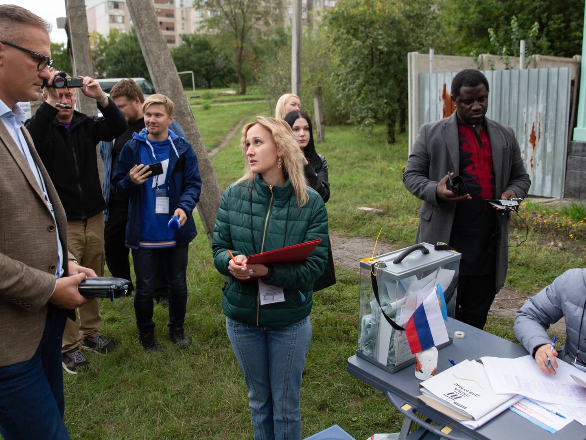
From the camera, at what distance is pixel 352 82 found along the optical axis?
1417 centimetres

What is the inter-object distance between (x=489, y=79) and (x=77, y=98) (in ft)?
21.9

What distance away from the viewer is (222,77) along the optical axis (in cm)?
4986

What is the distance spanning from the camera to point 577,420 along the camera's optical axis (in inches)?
75.8

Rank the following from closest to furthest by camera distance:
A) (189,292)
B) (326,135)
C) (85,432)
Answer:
(85,432)
(189,292)
(326,135)

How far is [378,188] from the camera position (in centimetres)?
936

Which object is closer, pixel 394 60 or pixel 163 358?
pixel 163 358

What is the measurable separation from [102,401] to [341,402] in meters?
1.62

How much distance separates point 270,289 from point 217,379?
1.48m

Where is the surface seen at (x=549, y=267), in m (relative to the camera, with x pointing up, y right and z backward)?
(-0.49, 2.70, -5.42)

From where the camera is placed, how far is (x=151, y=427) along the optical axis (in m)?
3.24

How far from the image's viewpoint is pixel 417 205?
7.95 m

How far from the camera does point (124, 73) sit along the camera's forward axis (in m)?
41.2

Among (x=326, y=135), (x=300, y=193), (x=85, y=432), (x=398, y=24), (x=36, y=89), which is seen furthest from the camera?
(x=326, y=135)

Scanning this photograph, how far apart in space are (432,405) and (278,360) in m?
0.88

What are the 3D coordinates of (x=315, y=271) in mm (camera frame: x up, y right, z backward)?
(-255, 111, -2561)

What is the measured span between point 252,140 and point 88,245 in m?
1.91

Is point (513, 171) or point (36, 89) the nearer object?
point (36, 89)

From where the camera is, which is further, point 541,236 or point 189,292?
point 541,236

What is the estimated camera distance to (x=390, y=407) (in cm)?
337

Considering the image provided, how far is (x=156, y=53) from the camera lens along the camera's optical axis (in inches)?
197

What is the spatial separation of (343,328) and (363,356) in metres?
2.00

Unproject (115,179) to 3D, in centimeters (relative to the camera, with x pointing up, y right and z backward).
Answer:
(32, -142, -410)
